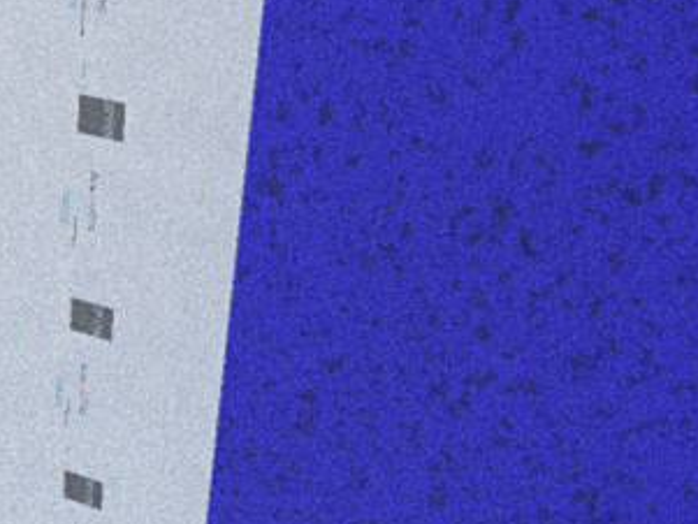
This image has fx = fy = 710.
Query: how far away is pixel <613, 492> from the camera in this shot
I need it in cm. Use a full sentence.
Result: The depth of pixel <613, 492> is 16.1 centimetres.
Query: Which is nearer to us in this shot, pixel <177, 367> or pixel <242, 279>? Use a full sentence.
Result: In the depth comparison of pixel <177, 367> and pixel <242, 279>, the closer one is pixel <242, 279>.
Query: Q: distance between pixel <613, 492> and pixel <177, 367>? I need it in cm. Use a full sentence.
Result: The distance of pixel <613, 492> from pixel <177, 367> is about 83.3 centimetres.
Query: How far is pixel <353, 226> located from pixel <502, 270>? I need it in cm. Use a full sentence.
Result: Measured point to point, pixel <353, 226> and pixel <502, 270> are 3.6 centimetres apart.
Query: Give me the range from the camera to pixel <502, 270>. I need it in cm. Use a full sentence.
Result: Pixel <502, 270> is at a depth of 15.9 centimetres.
Query: So how far is pixel <518, 351> from pixel <242, 279>? I need it in cm. Use a full sentence.
Result: A string stretched from pixel <518, 351> to pixel <242, 279> would measure 7.1 centimetres.
Query: Determine whether pixel <527, 8> or pixel <353, 226> is closer to the camera. Use a full sentence.
Result: Comparing pixel <527, 8> and pixel <353, 226>, the smaller distance from the camera belongs to pixel <527, 8>.
